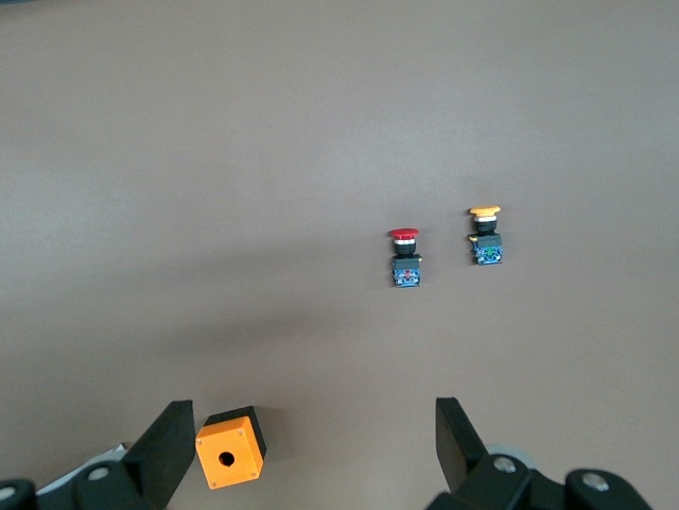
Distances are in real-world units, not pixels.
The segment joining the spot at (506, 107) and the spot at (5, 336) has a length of 786 millimeters.
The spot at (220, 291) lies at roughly 589 millimeters from the camera.
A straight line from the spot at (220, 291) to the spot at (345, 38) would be 386 millimeters long.
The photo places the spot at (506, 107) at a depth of 551 millimeters.
